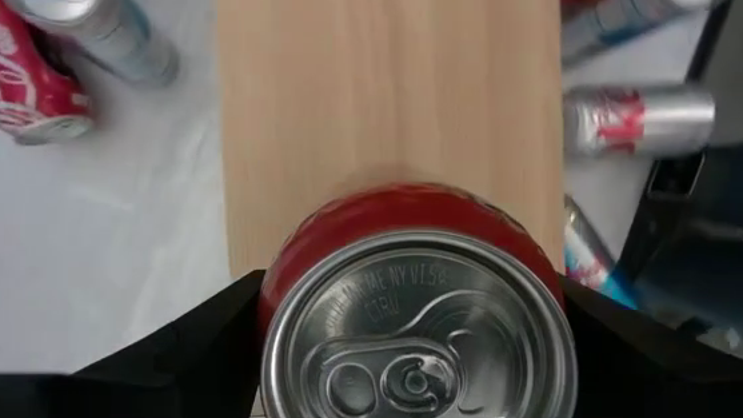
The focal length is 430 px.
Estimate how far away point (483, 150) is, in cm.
24.9
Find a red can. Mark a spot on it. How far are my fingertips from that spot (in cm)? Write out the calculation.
Where the fingertips would meet: at (389, 288), depth ≈ 11.0 cm
Red can: at (419, 329), depth ≈ 7.7 cm
Forward = object depth − fingertip depth = 7.7 − 11.0 = -3.3 cm
Right of the fingertips ≈ 0.2 cm
Down from the fingertips ≈ 0.2 cm
Total distance = √(forward² + right² + down²) = √((-3.3)² + 0.2² + 0.2²) = 3.3 cm
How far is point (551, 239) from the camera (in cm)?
25.6
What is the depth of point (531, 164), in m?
0.252
